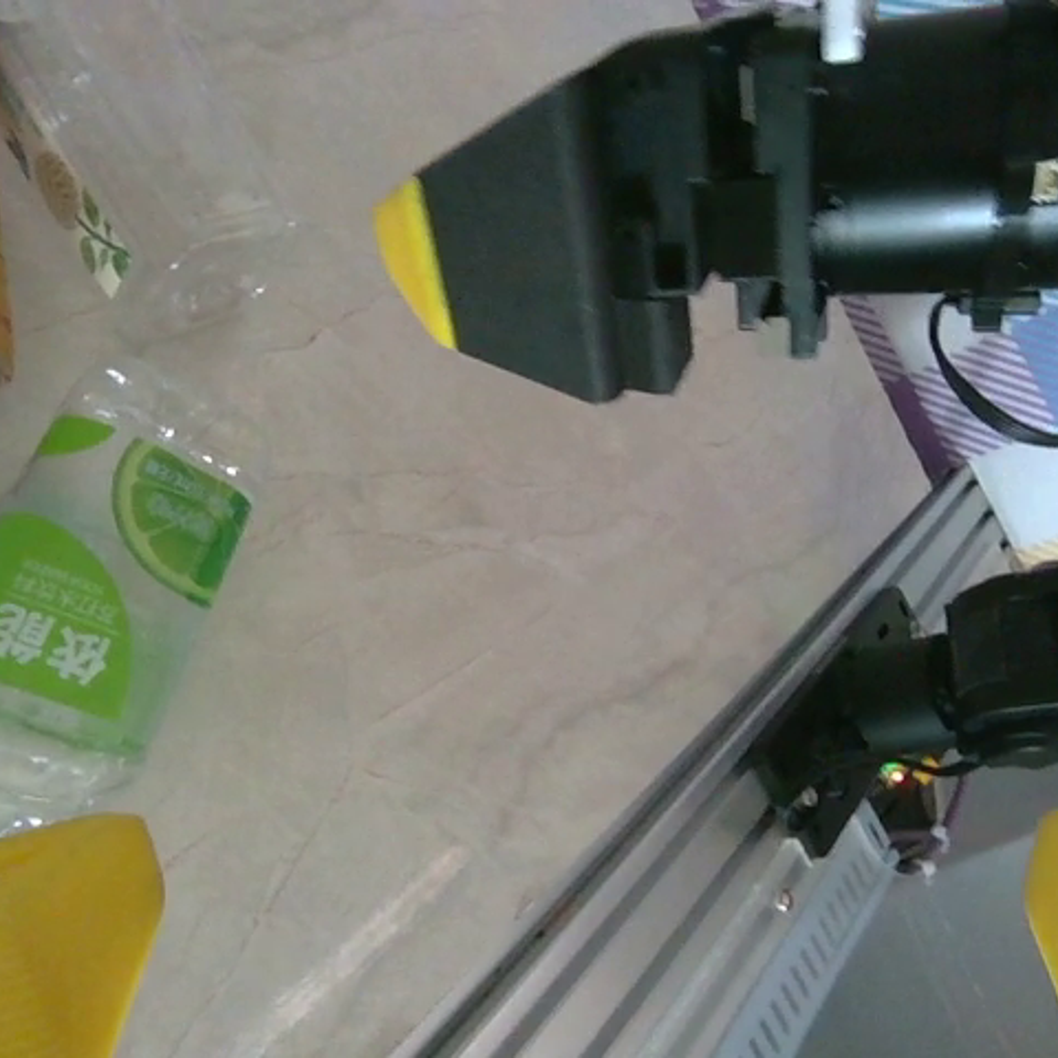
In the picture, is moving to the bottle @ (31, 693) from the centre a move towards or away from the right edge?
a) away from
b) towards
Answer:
a
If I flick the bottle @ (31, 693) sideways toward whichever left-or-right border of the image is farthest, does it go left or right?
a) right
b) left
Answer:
a
